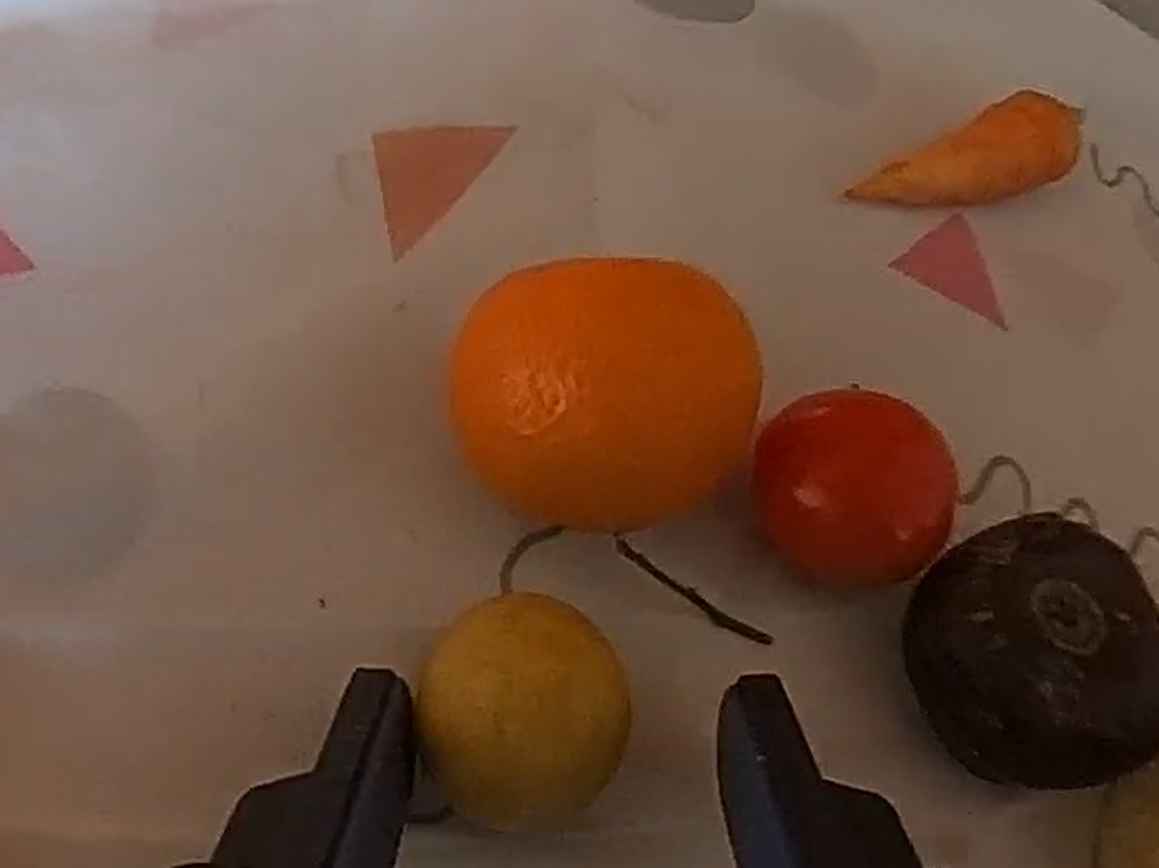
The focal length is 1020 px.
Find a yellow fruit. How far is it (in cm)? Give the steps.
Pixel: (527, 710)
Edge pixels: (522, 592), (522, 830)
Size in the image = 830 − 592 = 238 px
Physical size ≈ 2.8 cm
Distance from the camera = focal length × physical size / size in the image = 1020 × 2.8 / 238 = 12.0 cm
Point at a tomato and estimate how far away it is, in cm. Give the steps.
Pixel: (850, 469)
Edge pixels: (854, 388), (854, 586)
Size in the image = 586 − 388 = 198 px
Physical size ≈ 2.8 cm
Distance from the camera = focal length × physical size / size in the image = 1020 × 2.8 / 198 = 14.4 cm
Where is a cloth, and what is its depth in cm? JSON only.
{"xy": [213, 5], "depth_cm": 17.8}
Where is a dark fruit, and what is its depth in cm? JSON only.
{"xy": [1035, 642], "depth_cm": 12.7}
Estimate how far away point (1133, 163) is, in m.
0.22
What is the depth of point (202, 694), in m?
0.12
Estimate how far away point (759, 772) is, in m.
0.09
